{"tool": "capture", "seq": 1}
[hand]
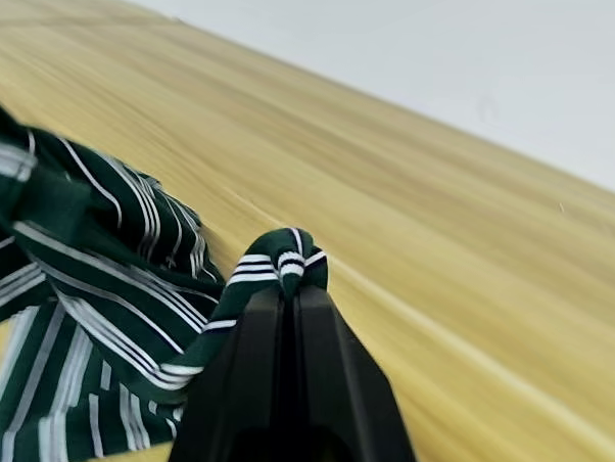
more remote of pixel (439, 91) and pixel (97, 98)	pixel (439, 91)
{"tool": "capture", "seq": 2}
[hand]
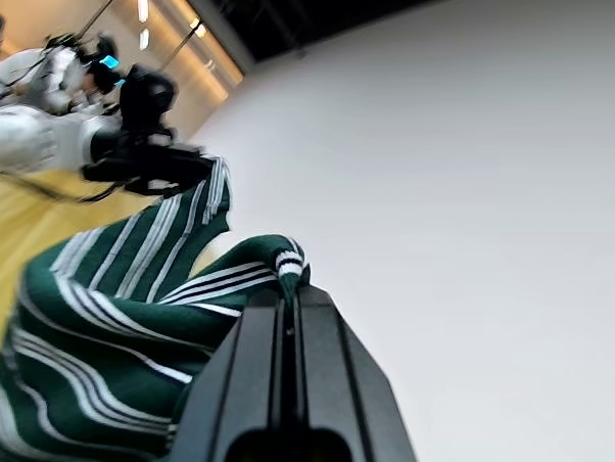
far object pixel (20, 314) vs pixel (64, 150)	pixel (64, 150)
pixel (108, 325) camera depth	108 mm
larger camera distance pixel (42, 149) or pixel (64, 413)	pixel (42, 149)
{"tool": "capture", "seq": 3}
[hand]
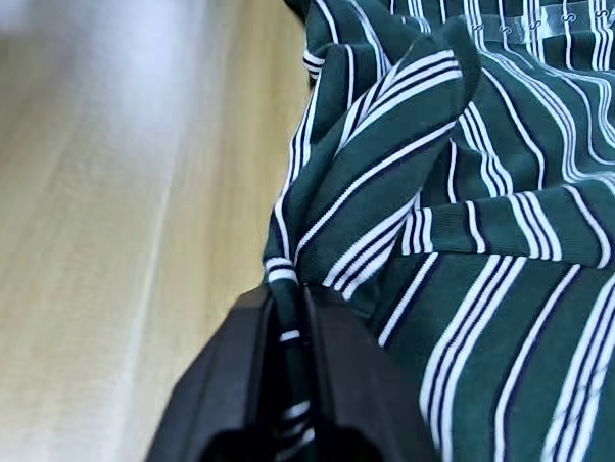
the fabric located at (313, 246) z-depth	100 mm
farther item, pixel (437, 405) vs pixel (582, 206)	pixel (582, 206)
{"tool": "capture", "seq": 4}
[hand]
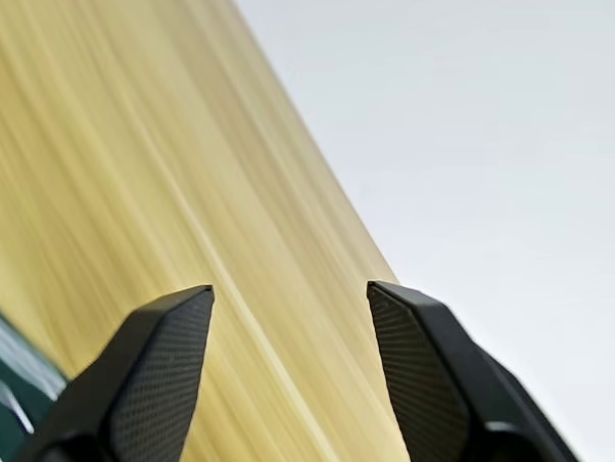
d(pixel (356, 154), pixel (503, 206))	232 mm
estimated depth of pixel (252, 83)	500 mm
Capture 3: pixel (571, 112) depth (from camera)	167 mm
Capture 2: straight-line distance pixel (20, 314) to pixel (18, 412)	42 mm
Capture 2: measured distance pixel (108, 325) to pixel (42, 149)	341 mm
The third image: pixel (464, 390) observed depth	88 mm
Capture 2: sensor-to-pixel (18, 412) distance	119 mm
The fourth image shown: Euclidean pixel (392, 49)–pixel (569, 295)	430 mm
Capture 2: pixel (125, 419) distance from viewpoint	109 mm
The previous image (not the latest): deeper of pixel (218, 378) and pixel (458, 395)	pixel (458, 395)
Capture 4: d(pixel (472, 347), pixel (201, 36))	500 mm
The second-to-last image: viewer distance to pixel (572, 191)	124 mm
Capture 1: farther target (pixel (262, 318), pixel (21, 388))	pixel (21, 388)
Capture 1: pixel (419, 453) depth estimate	157 mm
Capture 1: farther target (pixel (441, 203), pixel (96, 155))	pixel (441, 203)
